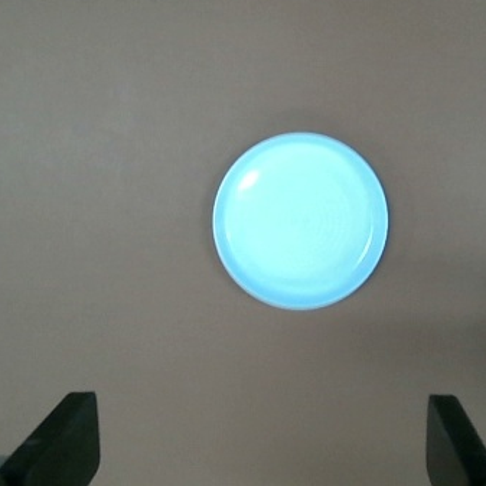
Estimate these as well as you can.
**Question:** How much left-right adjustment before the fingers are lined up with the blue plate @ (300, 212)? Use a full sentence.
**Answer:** Compared with the fingertips, the blue plate sits off to the side by 13 mm right.

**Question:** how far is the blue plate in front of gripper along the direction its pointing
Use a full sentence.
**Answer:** Measured along the approach axis, the fingertips are short of the blue plate by 447 mm.

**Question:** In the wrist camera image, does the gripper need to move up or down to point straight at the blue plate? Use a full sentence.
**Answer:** To aim directly at the blue plate, the end effector must shift, in its own camera frame, up.

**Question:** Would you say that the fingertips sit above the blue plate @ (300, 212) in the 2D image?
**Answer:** No.

